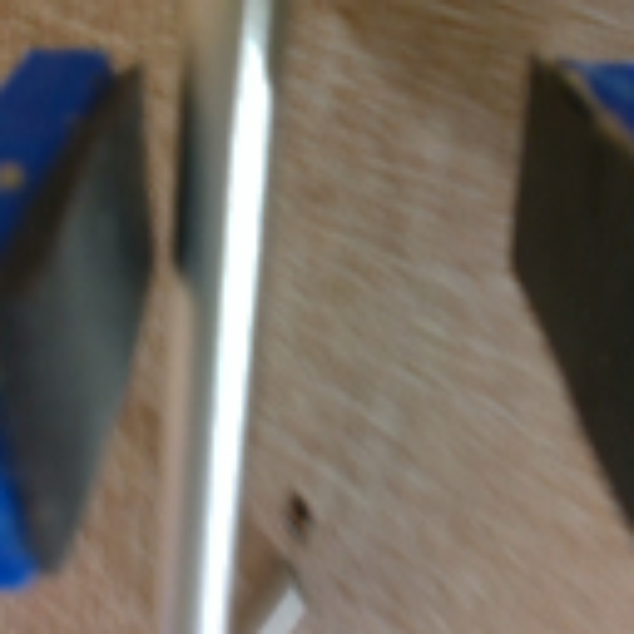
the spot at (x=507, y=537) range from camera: 9.9 in
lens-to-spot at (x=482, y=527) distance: 10.0 in
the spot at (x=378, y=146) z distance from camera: 9.2 in
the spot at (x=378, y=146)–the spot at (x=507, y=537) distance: 5.1 in
